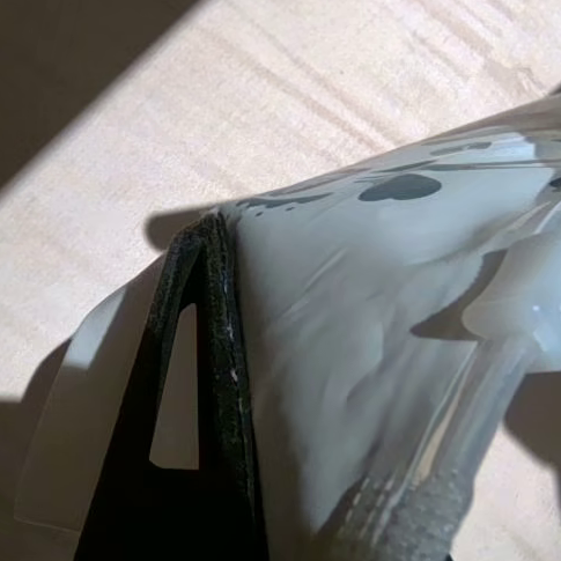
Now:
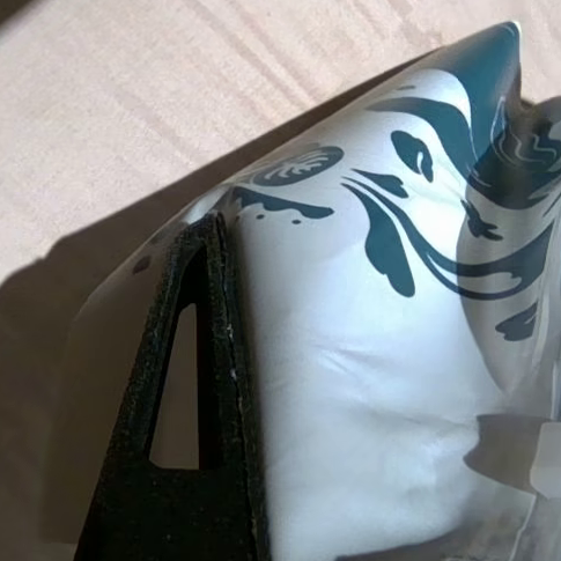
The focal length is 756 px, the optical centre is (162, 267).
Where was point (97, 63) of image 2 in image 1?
[174, 139]
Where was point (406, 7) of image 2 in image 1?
[486, 46]
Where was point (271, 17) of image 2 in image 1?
[344, 75]
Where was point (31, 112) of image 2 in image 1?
[113, 194]
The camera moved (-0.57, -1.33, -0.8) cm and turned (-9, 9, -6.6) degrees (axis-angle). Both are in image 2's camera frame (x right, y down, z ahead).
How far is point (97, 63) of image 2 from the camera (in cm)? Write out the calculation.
Same point in image 1: (174, 139)
Lens distortion: small
Without the rotation = (174, 139) rotated by (9, -9, 6.6) degrees = (75, 6)
Parallax in y = 6 − 63 = -57 px
Pixels from centre = 6 − 267 = -261 px
Depth = (focal length × move down − pixels from centre × move ahead) / parallax = (756 × (-1.33) − (-261) × (-0.8)) / (-57) = (-1005.48 − 208.8) / (-57) = -1214.28 / (-57) = 21.3 cm
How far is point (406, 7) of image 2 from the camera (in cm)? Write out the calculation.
Same point in image 1: (486, 46)
Lens distortion: small
Without the rotation = (486, 46) rotated by (9, -9, 6.6) degrees = (396, -40)
Parallax in y = -40 − 7 = -47 px
Pixels from centre = -40 − 267 = -307 px
Depth = (focal length × move down − pixels from centre × move ahead) / parallax = (756 × (-1.33) − (-307) × (-0.8)) / (-47) = (-1005.48 − 245.6) / (-47) = -1251.08 / (-47) = 26.6 cm
